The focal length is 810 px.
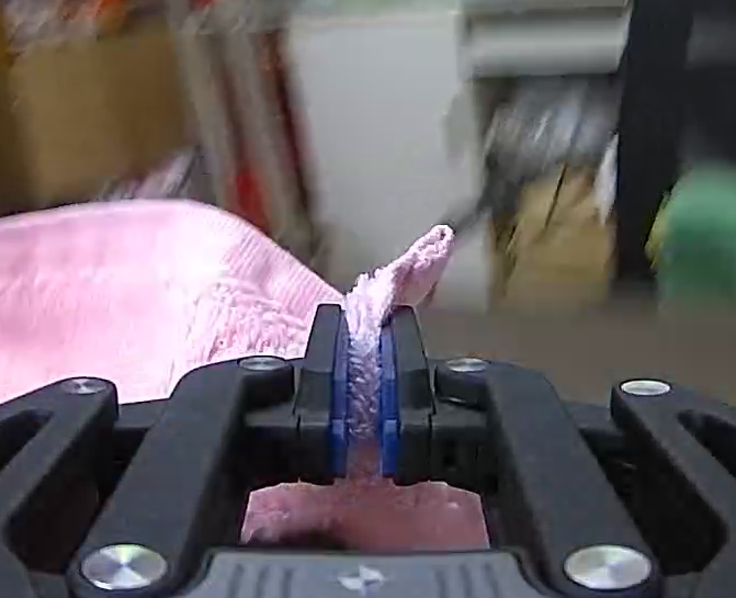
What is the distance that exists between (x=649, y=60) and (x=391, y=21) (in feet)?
2.14

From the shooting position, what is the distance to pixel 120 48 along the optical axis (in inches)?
68.87

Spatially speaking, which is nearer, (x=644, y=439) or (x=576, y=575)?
(x=576, y=575)

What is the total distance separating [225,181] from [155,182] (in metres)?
0.17

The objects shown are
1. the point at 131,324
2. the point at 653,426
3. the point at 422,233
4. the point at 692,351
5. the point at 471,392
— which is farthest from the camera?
the point at 422,233

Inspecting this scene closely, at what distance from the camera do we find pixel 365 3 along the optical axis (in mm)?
1576

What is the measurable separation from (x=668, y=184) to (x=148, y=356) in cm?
104.9

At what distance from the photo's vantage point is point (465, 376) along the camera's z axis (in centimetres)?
10.5

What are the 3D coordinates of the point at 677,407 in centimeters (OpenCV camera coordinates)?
(3.5, 1.3, 8.8)

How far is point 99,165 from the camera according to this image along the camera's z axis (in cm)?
175.7

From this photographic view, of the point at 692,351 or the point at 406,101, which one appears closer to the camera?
the point at 692,351

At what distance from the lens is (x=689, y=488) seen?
0.235ft

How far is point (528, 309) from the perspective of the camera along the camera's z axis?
0.59m

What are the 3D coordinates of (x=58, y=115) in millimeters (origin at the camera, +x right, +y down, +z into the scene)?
(-671, -376, 1645)

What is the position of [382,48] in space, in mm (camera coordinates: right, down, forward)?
(29, -507, 1610)

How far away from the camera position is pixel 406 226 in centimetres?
179.3

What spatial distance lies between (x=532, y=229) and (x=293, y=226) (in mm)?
554

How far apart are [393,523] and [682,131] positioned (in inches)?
42.10

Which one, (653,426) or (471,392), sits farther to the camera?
(471,392)

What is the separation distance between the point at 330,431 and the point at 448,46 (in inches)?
60.66

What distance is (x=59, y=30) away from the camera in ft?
6.71

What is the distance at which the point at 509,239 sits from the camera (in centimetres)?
163.2

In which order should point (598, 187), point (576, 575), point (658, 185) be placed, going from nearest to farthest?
1. point (576, 575)
2. point (658, 185)
3. point (598, 187)
